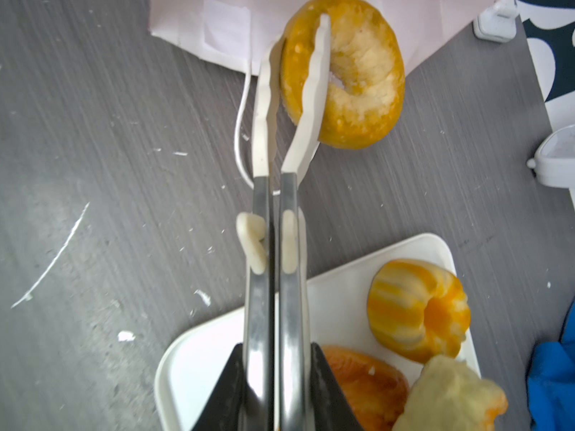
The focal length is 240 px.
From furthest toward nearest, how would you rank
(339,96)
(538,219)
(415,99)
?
(538,219), (415,99), (339,96)

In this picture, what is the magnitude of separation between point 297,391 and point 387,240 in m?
0.225

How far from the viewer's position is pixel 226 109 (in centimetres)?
21.3

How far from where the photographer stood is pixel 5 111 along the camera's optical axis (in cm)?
16.0

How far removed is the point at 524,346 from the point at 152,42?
529 millimetres

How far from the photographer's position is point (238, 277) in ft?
0.680

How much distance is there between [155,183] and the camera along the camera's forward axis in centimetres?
19.0

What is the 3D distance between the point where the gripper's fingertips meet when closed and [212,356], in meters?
0.128

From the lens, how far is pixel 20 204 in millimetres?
160

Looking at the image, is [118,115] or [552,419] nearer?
[118,115]

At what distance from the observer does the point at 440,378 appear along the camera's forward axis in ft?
0.587

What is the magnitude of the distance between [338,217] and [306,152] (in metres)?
0.149

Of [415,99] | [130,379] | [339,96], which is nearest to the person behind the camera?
[339,96]

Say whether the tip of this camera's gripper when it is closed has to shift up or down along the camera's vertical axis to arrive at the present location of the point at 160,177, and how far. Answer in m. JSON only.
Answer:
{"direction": "up", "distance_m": 0.080}

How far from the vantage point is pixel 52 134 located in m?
0.169

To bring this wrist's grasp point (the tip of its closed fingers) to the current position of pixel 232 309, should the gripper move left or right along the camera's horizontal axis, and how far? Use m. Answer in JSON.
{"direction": "left", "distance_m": 0.042}

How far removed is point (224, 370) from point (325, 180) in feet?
0.648

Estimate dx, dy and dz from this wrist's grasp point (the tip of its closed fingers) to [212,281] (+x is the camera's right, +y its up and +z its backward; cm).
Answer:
(-5.8, 0.0, -10.6)

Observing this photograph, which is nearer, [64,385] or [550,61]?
[64,385]

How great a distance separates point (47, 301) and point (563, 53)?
65.9 cm

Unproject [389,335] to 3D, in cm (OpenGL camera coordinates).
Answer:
(9.1, -10.2, -22.2)

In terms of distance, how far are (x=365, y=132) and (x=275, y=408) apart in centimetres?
15.1

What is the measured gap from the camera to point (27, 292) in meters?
0.158

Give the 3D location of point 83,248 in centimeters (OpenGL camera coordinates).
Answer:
(-15.0, -2.3, -17.1)

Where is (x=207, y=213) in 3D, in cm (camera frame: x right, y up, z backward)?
(-6.8, 0.2, -20.2)

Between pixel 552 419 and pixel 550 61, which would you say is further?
pixel 550 61

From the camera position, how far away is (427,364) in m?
0.192
